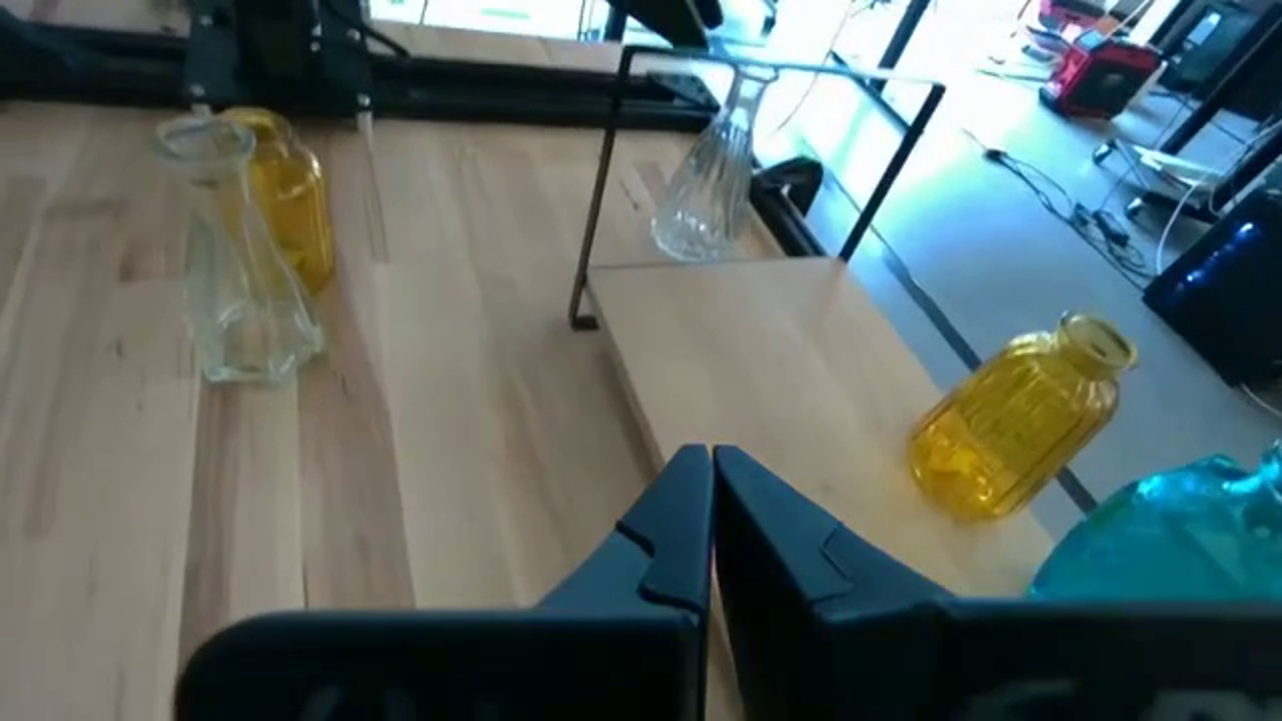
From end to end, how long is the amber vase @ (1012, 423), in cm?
11.6
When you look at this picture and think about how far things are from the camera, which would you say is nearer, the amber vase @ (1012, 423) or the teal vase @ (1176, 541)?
teal vase
